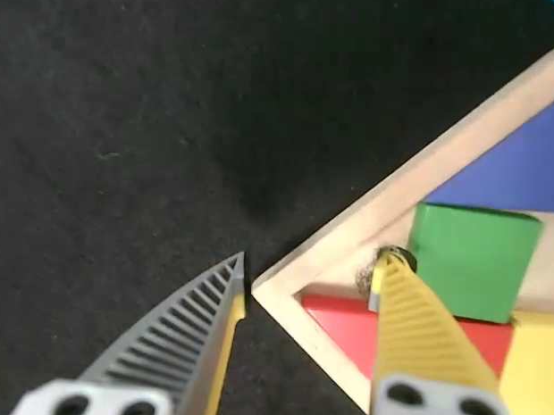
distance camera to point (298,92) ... 12.3 centimeters
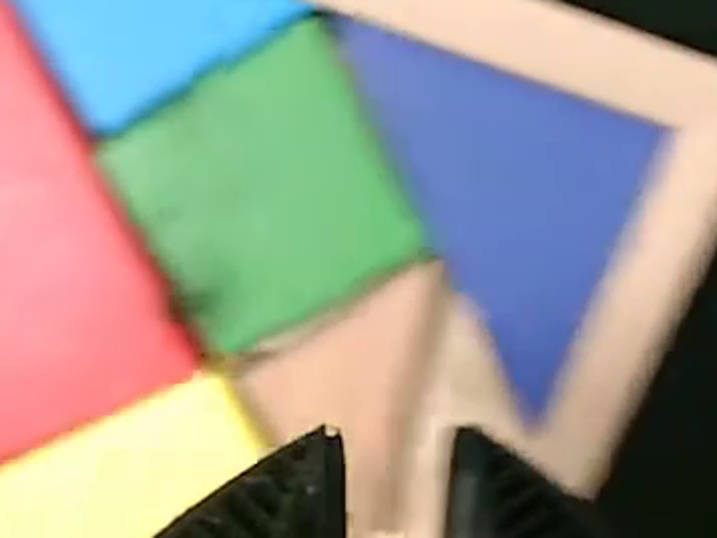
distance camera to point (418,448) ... 14.3 centimeters
